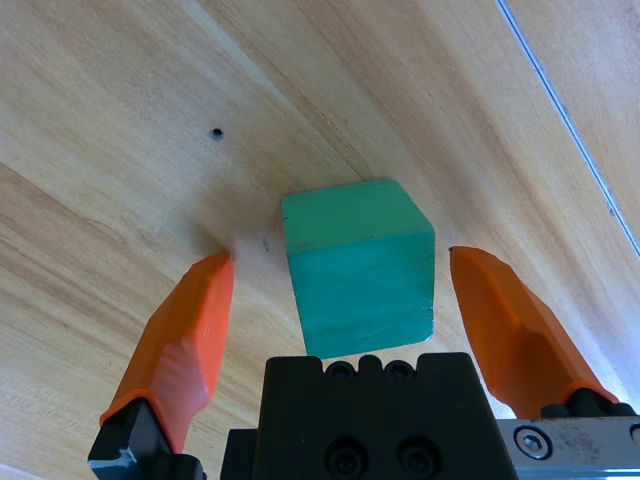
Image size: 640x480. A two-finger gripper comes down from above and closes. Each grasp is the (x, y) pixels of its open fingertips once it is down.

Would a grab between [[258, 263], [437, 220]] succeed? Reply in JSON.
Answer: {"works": true}

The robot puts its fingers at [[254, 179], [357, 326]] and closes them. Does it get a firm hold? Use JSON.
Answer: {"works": true}

